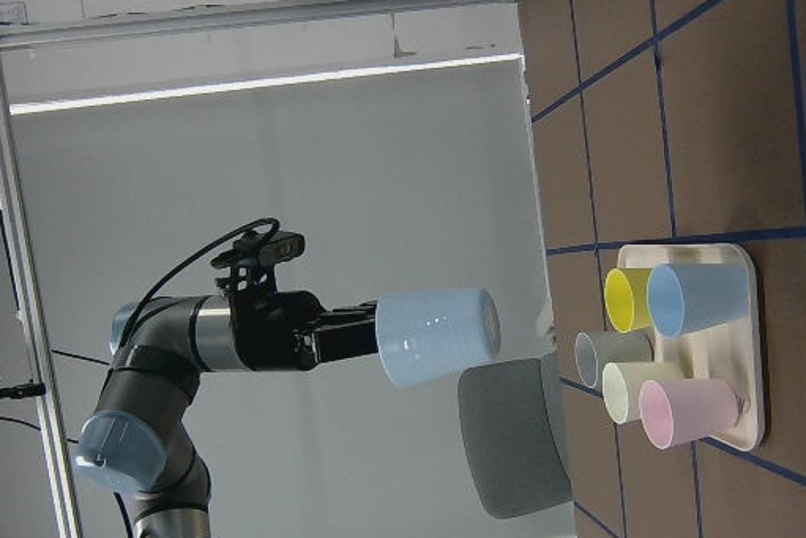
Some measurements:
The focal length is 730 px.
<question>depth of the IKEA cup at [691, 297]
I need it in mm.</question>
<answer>about 719 mm</answer>
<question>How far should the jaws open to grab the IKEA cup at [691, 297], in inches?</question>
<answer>about 2.6 in</answer>
